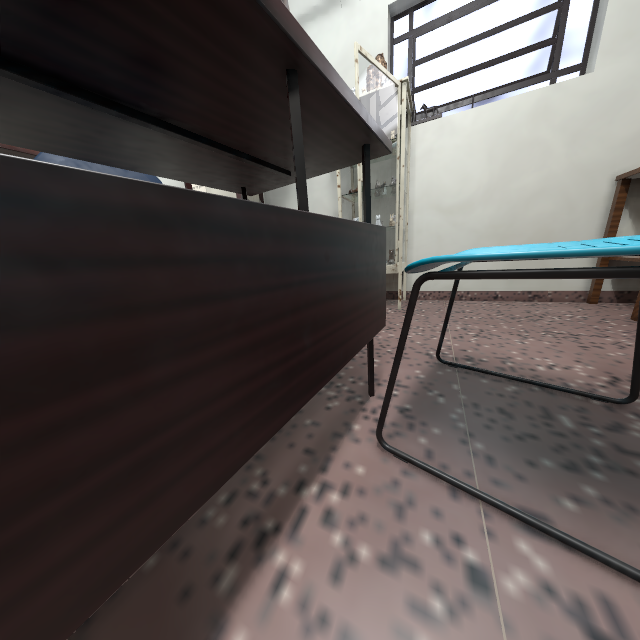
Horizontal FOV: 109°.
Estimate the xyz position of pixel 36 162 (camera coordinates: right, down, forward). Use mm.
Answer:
(-161, -90, 127)

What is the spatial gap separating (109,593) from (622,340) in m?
1.75

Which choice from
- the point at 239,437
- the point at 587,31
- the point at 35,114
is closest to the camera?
the point at 239,437

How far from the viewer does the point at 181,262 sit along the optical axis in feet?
0.65

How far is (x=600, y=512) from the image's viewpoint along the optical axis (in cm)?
39.7

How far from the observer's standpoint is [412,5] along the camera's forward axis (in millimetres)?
1633

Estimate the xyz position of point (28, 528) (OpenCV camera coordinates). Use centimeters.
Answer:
(-17.8, 12.7, 13.7)

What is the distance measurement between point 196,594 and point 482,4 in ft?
9.92

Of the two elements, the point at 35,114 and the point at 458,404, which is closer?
the point at 35,114

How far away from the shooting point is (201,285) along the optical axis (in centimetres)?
21.3

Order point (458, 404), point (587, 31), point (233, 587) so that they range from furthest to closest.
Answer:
point (587, 31) → point (458, 404) → point (233, 587)

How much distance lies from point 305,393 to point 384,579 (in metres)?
0.30

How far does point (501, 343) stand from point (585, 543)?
89.4cm

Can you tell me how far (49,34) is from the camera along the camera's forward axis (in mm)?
248

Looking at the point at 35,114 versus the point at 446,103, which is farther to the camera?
the point at 446,103

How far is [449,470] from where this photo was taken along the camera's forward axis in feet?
1.62

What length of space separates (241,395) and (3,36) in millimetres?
476

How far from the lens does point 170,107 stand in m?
0.38

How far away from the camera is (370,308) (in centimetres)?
60.7

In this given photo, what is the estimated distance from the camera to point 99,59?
0.926 feet

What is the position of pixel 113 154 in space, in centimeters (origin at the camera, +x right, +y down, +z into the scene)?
(-47.4, -38.0, 51.4)

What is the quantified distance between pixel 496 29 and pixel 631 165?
1.23 meters
